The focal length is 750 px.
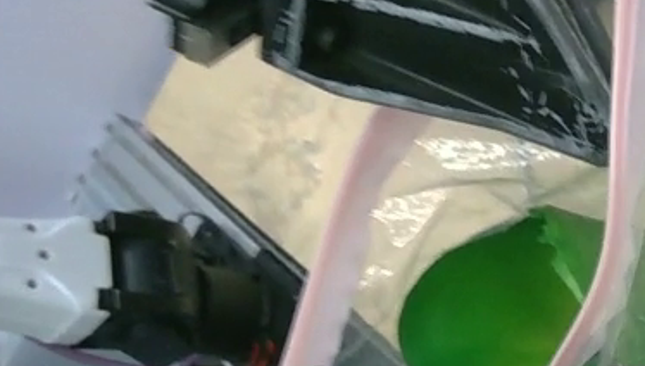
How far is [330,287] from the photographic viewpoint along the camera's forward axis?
21.7 centimetres

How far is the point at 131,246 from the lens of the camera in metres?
0.50

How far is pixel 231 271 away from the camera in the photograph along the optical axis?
58.5 cm

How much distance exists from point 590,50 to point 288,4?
67 millimetres

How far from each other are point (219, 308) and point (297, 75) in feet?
1.30

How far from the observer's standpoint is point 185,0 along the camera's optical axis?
16.6cm

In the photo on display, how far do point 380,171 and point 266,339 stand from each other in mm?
397

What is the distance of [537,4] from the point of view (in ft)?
0.50

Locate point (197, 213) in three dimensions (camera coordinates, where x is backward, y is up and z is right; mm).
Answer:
(-683, -27, -104)

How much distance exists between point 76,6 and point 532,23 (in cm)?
64.1

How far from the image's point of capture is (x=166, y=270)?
1.658 ft

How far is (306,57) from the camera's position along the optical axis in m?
0.18

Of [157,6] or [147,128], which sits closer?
[157,6]

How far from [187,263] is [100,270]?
0.202 ft

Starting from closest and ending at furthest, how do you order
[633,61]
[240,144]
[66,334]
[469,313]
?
[633,61], [469,313], [66,334], [240,144]

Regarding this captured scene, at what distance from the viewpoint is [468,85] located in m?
0.17

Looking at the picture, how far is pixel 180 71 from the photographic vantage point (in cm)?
76.5

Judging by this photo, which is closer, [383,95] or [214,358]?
[383,95]

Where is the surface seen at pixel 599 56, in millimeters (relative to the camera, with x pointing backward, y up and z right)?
(-159, 28, 61)

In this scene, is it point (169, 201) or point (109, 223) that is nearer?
point (109, 223)

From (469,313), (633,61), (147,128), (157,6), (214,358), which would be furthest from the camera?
(147,128)

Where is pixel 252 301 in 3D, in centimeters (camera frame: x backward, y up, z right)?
(-57.6, -8.8, -4.9)

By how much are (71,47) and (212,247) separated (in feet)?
0.80
